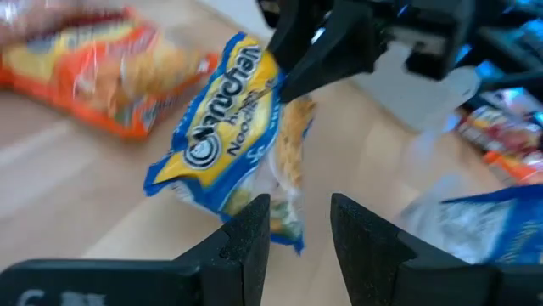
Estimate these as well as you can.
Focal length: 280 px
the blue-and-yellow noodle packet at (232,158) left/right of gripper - left
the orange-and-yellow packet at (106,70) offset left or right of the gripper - 13.7 centimeters left
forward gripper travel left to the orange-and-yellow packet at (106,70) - 11.8 centimeters
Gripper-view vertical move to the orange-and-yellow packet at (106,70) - up
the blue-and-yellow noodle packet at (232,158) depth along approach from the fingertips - 5.9 centimeters
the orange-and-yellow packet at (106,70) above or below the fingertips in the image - above
